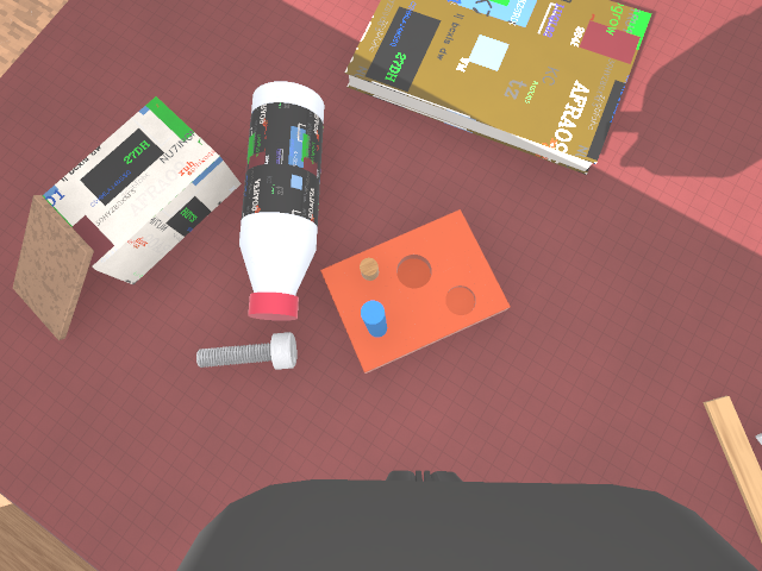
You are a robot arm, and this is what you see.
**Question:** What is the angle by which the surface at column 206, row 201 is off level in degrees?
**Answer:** 90 degrees

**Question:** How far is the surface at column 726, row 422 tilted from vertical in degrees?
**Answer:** 90 degrees

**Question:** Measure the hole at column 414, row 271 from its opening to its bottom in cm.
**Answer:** 1.0 centimeters

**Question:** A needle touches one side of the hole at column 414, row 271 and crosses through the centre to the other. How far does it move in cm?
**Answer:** 2.3 centimeters

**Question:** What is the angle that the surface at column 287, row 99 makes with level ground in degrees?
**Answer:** 12 degrees

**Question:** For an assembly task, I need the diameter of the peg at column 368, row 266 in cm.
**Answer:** 1.2 centimeters

